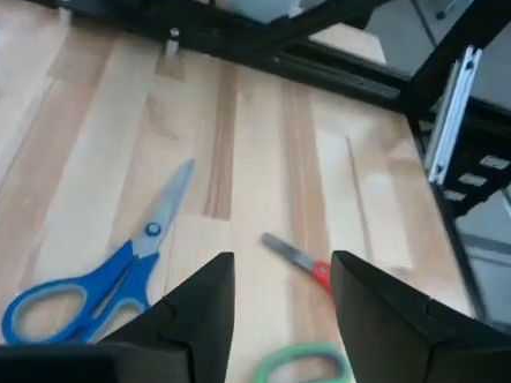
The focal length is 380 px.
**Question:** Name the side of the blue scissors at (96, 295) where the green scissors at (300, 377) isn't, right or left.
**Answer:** Left

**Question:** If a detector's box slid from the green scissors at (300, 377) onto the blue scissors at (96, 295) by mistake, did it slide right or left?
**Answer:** Left

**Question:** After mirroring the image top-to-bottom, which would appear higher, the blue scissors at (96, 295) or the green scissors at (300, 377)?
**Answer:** The green scissors

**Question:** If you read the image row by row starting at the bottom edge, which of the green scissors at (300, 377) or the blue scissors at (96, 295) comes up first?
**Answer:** The green scissors

